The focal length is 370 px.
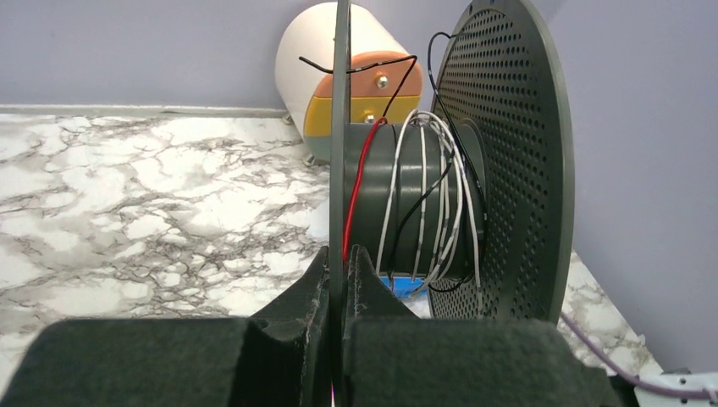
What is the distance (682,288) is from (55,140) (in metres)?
1.144

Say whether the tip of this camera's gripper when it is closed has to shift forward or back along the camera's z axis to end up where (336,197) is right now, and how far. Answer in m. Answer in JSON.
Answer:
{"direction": "back", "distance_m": 0.048}

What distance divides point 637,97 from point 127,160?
3.153 feet

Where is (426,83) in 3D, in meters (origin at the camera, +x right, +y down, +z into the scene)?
(0.158, -0.306, 0.902)

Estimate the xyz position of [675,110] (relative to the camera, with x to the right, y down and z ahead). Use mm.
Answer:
(584, -182, 677)

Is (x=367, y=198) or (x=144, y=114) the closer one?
(x=367, y=198)

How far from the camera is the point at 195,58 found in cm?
65.1

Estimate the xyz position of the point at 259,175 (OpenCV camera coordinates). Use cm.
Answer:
(-18.9, -6.0, 67.3)

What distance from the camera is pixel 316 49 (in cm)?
59.1

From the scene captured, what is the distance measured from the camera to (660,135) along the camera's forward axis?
70.2cm

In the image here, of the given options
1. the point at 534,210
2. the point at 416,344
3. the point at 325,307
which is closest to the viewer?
the point at 416,344

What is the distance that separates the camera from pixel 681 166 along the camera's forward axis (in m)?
0.677

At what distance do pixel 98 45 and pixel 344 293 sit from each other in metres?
0.701

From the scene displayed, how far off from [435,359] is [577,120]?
3.175ft

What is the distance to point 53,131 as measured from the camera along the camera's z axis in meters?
0.594

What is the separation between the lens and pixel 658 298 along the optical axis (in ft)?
2.394

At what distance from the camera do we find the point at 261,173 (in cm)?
67.6

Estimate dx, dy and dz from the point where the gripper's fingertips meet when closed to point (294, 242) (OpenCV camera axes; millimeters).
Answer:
(-106, 39, 459)

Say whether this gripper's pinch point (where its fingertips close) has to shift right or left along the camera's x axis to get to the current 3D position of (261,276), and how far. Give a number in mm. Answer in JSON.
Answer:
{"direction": "left", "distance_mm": 146}

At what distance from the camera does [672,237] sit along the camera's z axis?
69.9 cm

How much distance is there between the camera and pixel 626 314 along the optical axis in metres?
0.782

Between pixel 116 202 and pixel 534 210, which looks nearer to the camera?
pixel 534 210

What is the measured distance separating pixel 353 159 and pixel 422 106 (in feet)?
2.791

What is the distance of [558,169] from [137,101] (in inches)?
30.23

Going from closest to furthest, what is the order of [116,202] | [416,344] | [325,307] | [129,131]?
[416,344]
[325,307]
[116,202]
[129,131]

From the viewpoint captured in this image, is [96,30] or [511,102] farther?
[96,30]

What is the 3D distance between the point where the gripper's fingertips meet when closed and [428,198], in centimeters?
4.2
